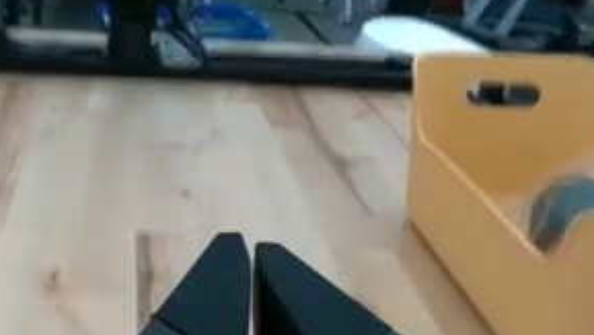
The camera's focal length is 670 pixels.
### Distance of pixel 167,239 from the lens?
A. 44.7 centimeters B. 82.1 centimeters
A

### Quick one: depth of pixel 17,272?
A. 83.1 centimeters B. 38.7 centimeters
B

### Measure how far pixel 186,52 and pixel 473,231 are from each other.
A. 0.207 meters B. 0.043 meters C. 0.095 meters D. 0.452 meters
D

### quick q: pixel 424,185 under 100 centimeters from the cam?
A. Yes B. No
A

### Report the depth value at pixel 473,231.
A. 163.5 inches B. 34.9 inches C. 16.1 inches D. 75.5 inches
C

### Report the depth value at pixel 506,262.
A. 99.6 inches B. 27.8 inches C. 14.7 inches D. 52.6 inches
C

